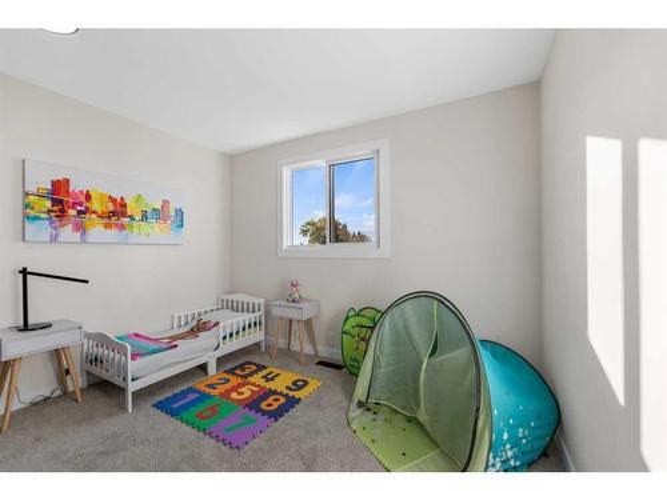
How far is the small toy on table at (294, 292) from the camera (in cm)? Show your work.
Endpoints: (296, 279), (293, 303)
Physical size ≈ 25.7 cm
Size in pixels = √((296 - 293)² + (303 - 279)²) = 24 px
Focal length ≈ 280 px
Depth = focal length · physical size / size in pixels = 280 · 25.7 / 24 = 299.8 cm
